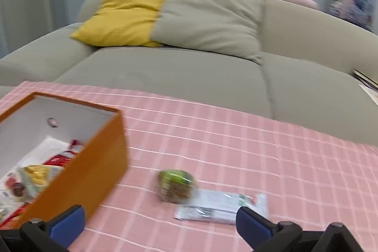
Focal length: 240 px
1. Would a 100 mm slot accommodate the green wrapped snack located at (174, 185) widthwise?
Yes.
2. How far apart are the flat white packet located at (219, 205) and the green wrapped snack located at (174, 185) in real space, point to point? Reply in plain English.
They're about 76 mm apart.
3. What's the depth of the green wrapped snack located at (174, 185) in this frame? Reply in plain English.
331 mm.
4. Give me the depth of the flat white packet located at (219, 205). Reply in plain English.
That's 338 mm.
